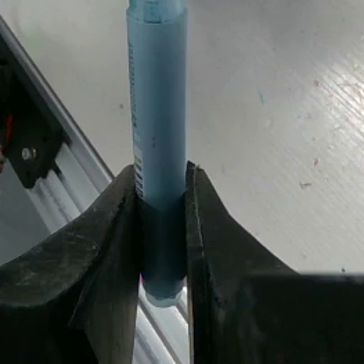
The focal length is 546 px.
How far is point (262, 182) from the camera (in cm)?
31.9
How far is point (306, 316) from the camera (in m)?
0.033
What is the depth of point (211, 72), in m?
0.346
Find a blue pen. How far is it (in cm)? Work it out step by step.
Location: (155, 100)
Endpoints: (129, 80), (186, 80)
Size in the image = 186 - 129 = 57 px
Physical size ≈ 1.1 cm
Distance from the camera = focal length · physical size / size in the image = 546 · 1.1 / 57 = 10.5 cm
